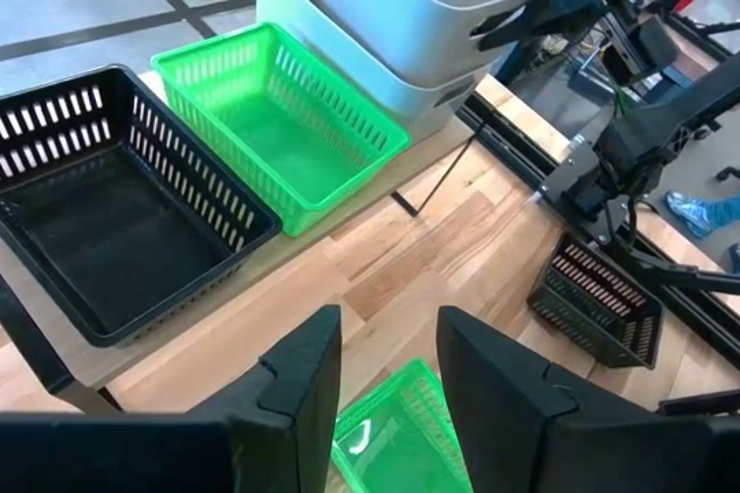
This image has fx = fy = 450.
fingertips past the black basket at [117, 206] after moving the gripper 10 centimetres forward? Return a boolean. False
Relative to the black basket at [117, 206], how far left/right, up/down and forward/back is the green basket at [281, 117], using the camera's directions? 9.2 centimetres right, 8.5 centimetres up and 8.9 centimetres forward.
